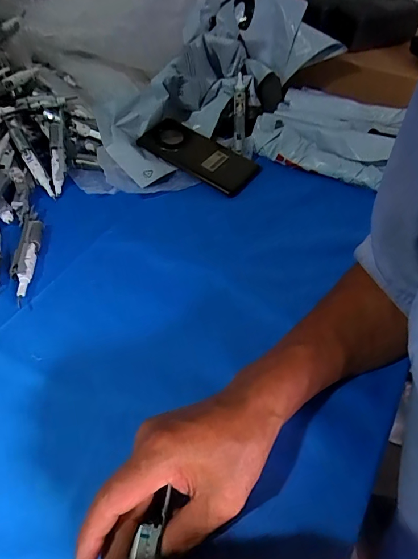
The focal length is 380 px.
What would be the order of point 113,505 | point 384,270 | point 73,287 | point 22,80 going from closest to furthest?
point 113,505
point 384,270
point 73,287
point 22,80

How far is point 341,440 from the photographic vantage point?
12.73 inches

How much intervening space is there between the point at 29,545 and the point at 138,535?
0.290ft

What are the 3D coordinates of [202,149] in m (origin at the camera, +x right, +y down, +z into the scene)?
(-0.009, -0.186, 0.549)

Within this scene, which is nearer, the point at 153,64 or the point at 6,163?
the point at 6,163

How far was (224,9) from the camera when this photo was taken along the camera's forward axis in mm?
577

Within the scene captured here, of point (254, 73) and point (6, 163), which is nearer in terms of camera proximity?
point (6, 163)

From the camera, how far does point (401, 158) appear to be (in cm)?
27.7

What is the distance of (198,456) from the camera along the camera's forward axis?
0.250 m

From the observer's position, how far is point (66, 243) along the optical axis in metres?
0.457

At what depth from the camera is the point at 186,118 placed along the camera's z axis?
57.0 cm

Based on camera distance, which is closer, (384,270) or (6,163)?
(384,270)

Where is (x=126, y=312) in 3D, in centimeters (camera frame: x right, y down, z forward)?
(-8.6, 3.4, 40.1)

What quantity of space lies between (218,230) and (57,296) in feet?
0.656

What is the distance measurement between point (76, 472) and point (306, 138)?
47.2 centimetres

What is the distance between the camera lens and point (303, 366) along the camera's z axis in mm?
300

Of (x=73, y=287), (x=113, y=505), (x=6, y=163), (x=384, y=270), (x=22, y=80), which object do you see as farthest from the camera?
(x=22, y=80)

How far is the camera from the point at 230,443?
0.848 ft

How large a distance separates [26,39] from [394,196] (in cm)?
60.3

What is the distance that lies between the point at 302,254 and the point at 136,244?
0.196m

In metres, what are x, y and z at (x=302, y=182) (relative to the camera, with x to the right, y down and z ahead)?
(0.125, -0.129, 0.512)

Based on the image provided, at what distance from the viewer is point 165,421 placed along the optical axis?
0.267m

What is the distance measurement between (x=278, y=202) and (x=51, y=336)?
0.311 m
